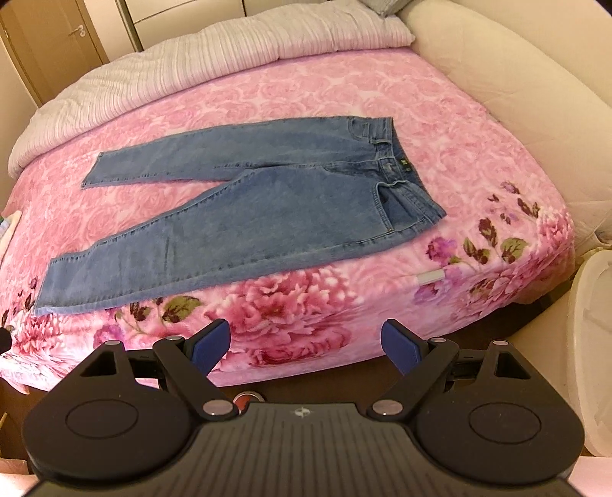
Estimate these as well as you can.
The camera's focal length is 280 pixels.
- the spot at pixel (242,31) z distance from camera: 830 mm
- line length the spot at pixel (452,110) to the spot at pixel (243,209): 638 mm
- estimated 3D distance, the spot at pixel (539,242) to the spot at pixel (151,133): 1073 mm
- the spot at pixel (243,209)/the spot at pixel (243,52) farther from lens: The spot at pixel (243,52)
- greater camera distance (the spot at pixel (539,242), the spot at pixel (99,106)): The spot at pixel (99,106)
